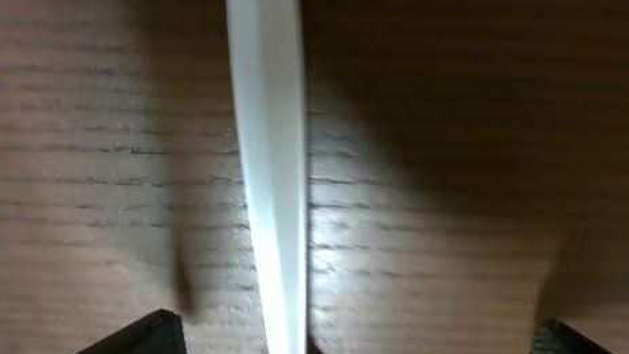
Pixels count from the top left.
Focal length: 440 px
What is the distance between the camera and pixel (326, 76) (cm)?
~7.3 centimetres

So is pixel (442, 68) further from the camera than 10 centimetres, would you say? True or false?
false

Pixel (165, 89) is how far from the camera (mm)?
~77 millimetres

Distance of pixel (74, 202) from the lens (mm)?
~90 millimetres

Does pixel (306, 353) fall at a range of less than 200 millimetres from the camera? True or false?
true

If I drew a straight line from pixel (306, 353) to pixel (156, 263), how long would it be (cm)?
~4.0 centimetres

